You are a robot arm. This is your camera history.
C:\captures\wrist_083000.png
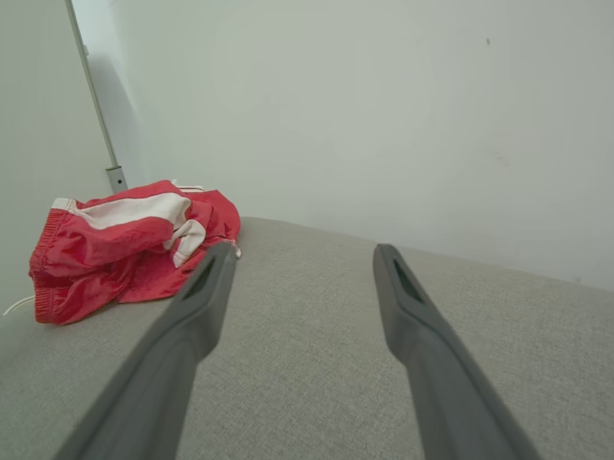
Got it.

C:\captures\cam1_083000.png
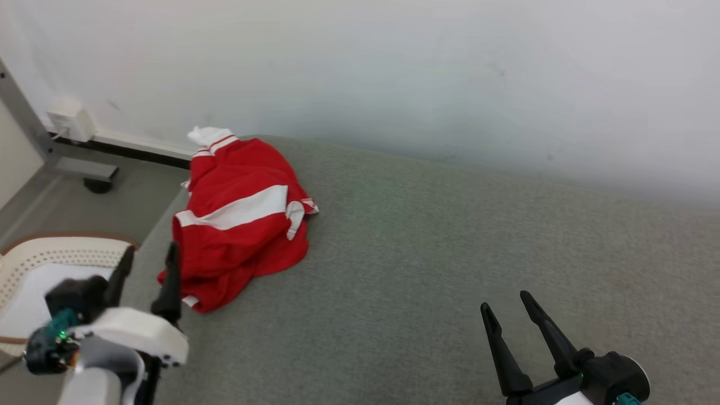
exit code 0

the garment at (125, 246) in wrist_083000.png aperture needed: 12cm
